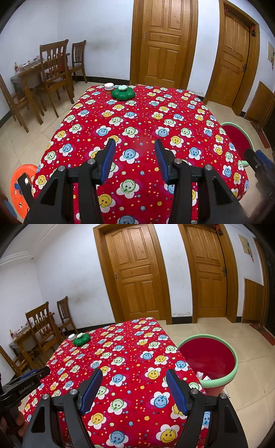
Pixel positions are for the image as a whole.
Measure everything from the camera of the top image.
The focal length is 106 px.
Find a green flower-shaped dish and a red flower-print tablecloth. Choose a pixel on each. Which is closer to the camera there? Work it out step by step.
Green flower-shaped dish: pixel (123, 93), depth: about 40.1 cm
Red flower-print tablecloth: pixel (143, 120), depth: about 31.1 cm
Comparison: 31.1 < 40.1
Answer: red flower-print tablecloth
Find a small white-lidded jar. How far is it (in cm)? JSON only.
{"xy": [108, 88], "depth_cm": 41.9}
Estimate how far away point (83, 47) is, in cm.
156.0
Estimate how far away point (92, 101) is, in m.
0.390
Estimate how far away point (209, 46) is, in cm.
102.3
